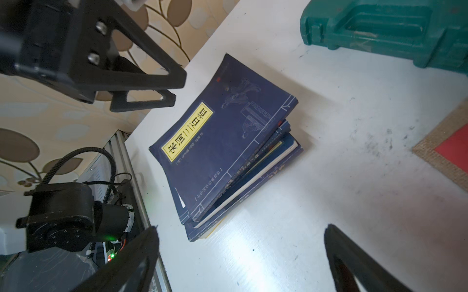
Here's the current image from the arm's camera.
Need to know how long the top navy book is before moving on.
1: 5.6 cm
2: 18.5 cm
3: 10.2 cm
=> 2
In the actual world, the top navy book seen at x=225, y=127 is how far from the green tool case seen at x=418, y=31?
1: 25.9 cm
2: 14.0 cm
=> 1
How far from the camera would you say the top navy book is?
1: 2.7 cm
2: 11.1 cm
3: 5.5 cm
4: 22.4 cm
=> 4
